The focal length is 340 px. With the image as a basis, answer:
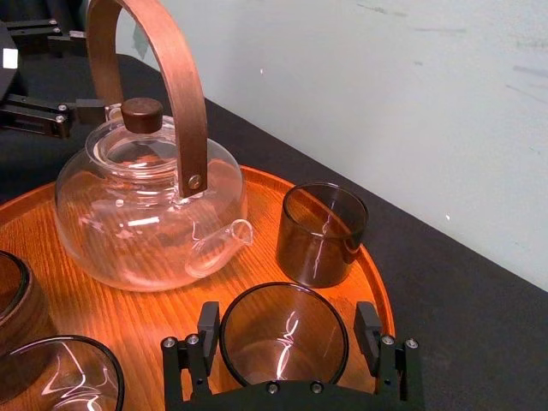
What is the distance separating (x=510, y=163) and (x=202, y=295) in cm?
28.3

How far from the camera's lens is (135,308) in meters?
0.241

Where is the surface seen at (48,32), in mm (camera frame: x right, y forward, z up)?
(-181, 266, 142)

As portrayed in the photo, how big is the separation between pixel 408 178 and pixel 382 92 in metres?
0.097

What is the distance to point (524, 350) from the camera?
250 millimetres

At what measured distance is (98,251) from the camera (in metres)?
0.223

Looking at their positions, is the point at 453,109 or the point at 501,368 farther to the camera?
the point at 453,109

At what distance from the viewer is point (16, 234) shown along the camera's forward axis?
0.286 metres

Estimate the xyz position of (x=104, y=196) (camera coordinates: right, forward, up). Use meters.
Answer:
(-0.111, 0.217, 0.009)

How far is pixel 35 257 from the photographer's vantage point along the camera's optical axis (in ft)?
0.878

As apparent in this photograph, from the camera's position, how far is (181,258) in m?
0.227

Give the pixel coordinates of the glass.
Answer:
[282,347]

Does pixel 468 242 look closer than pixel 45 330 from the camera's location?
No

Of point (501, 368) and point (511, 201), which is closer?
point (501, 368)

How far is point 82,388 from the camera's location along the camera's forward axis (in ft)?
0.623

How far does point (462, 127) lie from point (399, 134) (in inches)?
2.48

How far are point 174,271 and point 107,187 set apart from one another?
7.0 centimetres

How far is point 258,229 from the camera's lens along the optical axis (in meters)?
0.319
